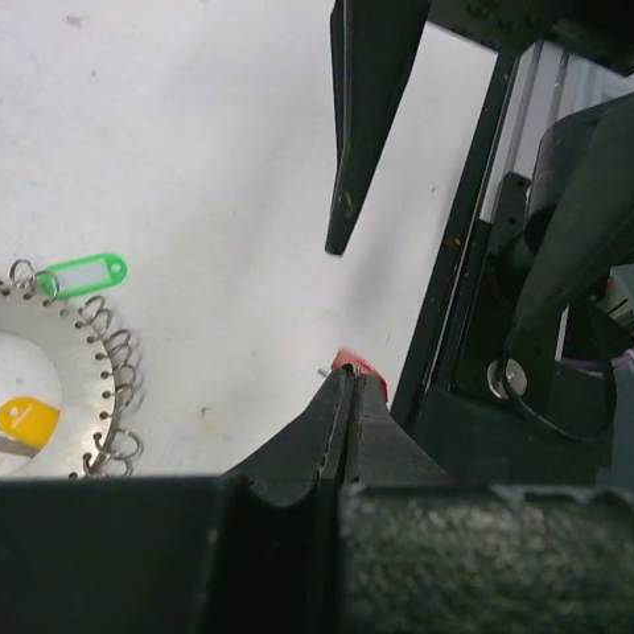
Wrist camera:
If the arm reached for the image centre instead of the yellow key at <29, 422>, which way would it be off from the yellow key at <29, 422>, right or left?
right
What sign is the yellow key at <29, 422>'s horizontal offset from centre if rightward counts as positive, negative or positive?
negative
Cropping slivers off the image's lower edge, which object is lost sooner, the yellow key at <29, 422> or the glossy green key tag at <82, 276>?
the yellow key
